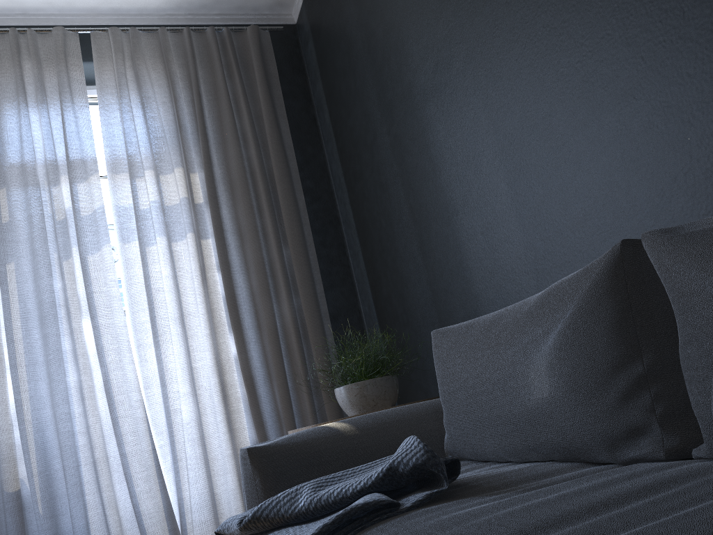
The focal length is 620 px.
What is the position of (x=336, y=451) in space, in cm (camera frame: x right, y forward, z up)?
(-6, 172, -49)

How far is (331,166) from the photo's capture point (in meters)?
3.48

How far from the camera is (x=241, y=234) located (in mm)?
3077

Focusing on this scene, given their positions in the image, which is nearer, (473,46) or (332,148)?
(473,46)

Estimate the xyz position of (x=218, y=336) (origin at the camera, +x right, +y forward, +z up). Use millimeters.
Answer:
(-642, 2867, -276)

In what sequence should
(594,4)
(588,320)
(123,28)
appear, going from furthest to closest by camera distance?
1. (123,28)
2. (594,4)
3. (588,320)

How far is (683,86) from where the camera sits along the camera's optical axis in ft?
4.18

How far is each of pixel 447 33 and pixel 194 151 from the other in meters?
1.54

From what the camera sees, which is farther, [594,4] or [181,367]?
[181,367]

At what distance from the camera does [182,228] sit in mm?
2971

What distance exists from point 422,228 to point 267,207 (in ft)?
3.10

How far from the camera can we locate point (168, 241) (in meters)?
2.95

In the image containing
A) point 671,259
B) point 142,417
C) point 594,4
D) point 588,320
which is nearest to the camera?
point 671,259

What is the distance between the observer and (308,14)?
3482mm

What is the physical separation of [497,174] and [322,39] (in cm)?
179

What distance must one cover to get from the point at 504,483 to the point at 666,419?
305 millimetres

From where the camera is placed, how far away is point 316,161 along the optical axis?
3511 millimetres

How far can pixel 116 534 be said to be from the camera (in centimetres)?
248

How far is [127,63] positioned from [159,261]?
109 centimetres

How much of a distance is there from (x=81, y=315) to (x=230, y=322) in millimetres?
649

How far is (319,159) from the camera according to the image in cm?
352

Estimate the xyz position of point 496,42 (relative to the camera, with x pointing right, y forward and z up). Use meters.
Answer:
(0.42, 1.86, 0.71)

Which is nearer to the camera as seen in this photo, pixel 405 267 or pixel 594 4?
pixel 594 4
